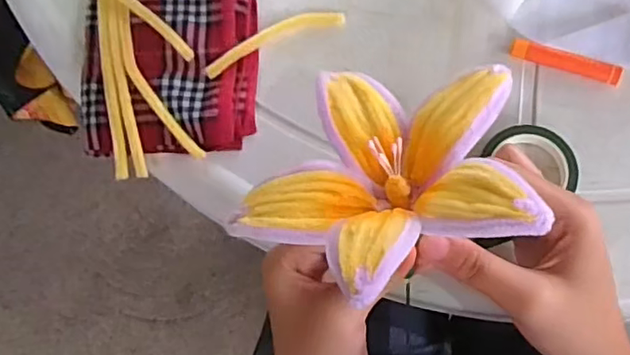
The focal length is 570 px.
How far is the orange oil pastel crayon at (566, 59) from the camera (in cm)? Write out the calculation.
Opposite edges: (510, 47), (621, 79)
True span ≈ 7.2 cm
Span in the image = sqrt((621 - 510)^2 + (79 - 47)^2) = 116 px
Distance = focal length * true span / span in the image = 570 * 7.2 / 116 = 35.4 cm
